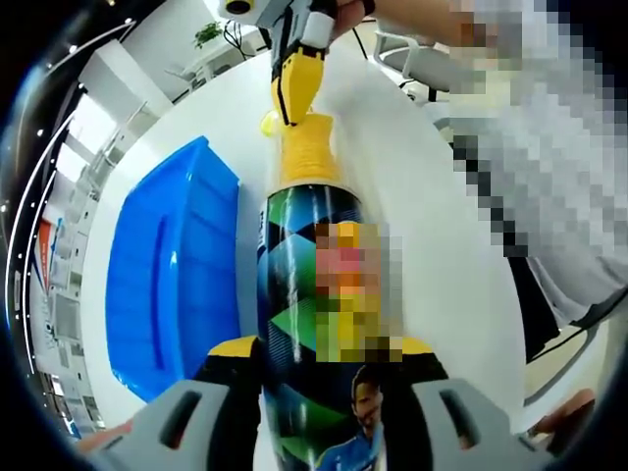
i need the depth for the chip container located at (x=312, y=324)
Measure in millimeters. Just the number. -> 80
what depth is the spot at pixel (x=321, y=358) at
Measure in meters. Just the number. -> 0.075
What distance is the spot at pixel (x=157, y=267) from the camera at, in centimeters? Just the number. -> 20.8
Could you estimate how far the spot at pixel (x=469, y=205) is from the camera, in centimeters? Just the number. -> 14.1
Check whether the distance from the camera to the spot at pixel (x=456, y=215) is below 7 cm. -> no
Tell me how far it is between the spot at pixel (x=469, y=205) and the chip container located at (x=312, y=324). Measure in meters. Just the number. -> 0.157
